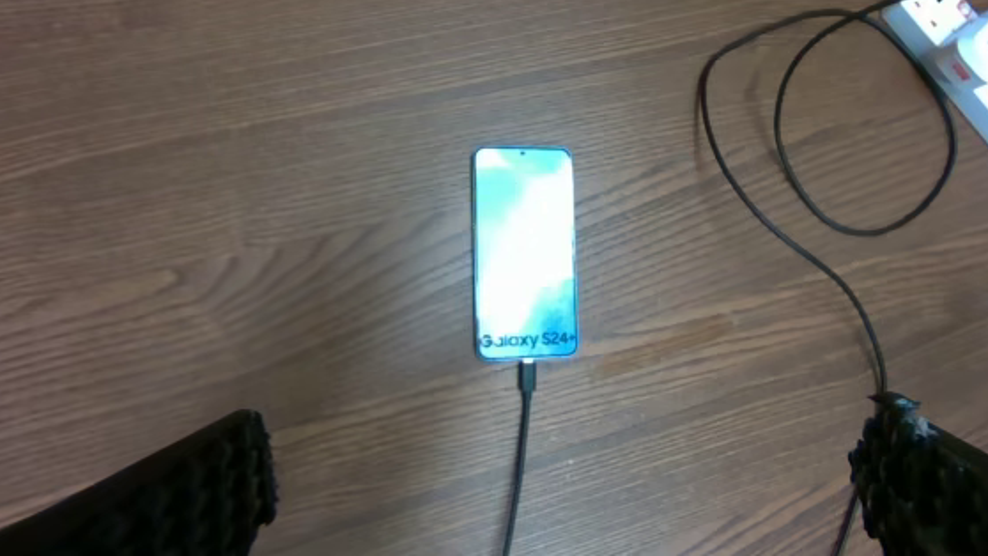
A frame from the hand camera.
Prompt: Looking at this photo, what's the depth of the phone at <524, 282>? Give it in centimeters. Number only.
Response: 42.7

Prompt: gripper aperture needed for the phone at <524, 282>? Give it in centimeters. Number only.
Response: 7.5

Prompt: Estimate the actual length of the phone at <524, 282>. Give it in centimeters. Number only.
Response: 15.7

